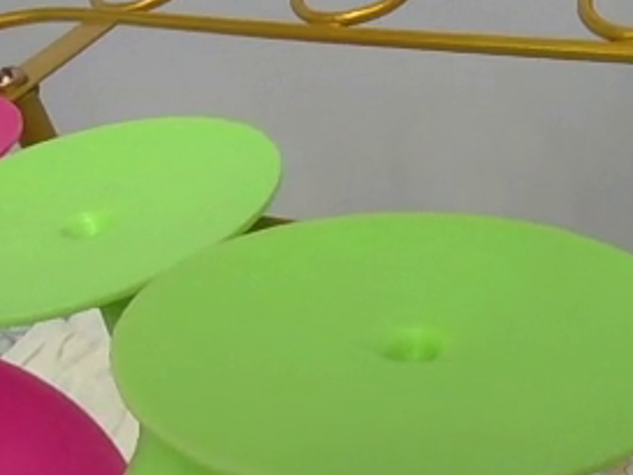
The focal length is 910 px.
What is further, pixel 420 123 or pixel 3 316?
pixel 420 123

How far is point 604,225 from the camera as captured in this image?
0.594 metres

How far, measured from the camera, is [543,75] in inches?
21.69

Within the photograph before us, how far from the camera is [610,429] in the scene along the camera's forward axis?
0.305ft

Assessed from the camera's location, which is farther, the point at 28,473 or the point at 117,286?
the point at 28,473

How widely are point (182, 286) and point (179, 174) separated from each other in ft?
0.169

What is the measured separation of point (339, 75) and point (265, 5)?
0.060 meters

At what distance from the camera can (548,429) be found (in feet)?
0.313

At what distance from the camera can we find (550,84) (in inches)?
21.73

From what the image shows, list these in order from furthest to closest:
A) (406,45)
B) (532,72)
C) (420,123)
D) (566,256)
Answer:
(420,123), (532,72), (406,45), (566,256)

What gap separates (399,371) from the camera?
11.0 cm

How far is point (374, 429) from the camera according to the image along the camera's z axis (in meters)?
0.100

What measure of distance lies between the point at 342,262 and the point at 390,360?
0.082 feet

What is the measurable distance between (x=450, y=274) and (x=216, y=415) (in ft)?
0.144

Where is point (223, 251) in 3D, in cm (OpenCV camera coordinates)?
(-1.4, 0.2, 14.1)

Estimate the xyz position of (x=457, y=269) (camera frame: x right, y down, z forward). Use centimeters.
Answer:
(2.1, 0.5, 13.1)

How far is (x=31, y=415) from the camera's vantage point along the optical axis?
0.811 feet

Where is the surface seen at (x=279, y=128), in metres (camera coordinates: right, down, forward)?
(-0.023, -0.071, 0.633)

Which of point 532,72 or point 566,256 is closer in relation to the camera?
point 566,256

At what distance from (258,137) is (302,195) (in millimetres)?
474

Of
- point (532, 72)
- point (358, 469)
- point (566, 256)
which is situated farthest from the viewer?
point (532, 72)

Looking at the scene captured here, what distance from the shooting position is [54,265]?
157 mm

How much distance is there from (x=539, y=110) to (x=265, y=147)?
41.5 centimetres
